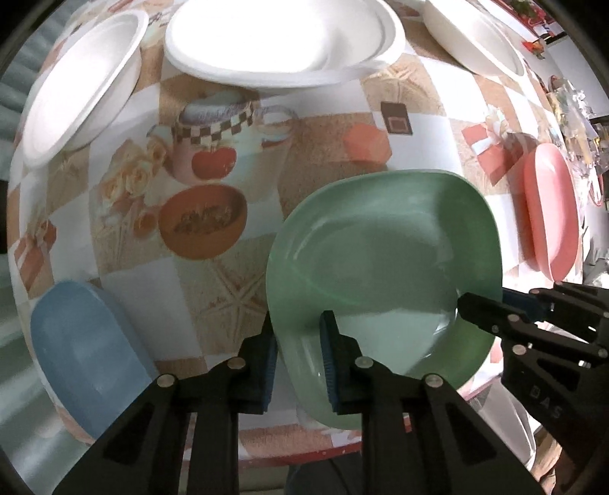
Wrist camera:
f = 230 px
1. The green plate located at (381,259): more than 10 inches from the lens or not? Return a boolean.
false
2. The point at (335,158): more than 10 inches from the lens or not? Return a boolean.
false
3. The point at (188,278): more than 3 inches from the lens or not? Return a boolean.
true
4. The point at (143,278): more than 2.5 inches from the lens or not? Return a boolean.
true
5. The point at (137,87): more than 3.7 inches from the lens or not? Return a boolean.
true
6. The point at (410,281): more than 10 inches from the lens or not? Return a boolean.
false
